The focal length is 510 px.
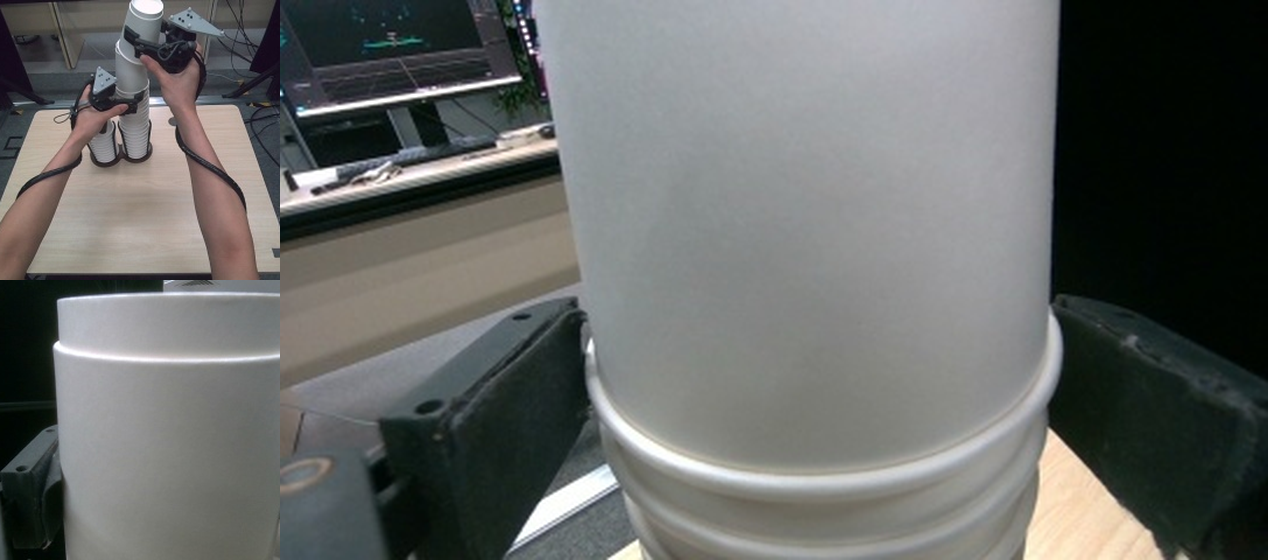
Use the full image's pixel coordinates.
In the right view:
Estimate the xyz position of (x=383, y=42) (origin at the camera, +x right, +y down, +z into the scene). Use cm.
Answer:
(-112.4, -68.2, 144.4)

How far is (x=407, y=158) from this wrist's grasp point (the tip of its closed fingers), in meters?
1.739

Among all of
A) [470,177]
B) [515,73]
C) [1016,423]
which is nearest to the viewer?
[1016,423]

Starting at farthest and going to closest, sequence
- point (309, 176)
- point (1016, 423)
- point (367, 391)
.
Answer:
point (309, 176) → point (367, 391) → point (1016, 423)

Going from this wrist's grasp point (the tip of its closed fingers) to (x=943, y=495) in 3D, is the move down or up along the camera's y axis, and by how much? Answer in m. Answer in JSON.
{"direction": "down", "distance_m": 0.018}

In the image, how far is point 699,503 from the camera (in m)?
0.060

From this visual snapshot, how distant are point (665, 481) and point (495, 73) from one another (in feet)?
6.225

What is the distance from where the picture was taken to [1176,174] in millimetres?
802

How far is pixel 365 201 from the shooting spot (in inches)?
33.23

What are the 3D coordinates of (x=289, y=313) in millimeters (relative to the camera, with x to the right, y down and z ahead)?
(-1055, 73, 1096)

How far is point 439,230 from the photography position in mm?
1232

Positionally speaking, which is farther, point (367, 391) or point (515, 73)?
point (515, 73)

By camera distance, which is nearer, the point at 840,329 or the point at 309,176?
the point at 840,329

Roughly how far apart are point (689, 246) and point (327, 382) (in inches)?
61.15

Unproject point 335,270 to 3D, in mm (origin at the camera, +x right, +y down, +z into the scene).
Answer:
(-985, -24, 1124)

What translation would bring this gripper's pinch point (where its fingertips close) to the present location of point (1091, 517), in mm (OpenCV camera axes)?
(208, 154, 230)

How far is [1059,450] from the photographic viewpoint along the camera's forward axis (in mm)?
394

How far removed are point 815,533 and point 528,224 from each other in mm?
1464

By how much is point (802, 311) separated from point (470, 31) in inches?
75.73

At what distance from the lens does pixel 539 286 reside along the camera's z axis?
4.639 feet

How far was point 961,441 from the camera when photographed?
0.193 feet

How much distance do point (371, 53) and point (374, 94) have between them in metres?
0.114

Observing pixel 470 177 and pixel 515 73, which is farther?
pixel 515 73

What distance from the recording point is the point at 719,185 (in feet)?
0.152

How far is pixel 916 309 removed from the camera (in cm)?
5.1

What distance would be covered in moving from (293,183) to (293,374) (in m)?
0.481

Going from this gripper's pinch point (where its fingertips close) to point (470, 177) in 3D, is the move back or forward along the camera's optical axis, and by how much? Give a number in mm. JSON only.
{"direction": "forward", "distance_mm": 815}
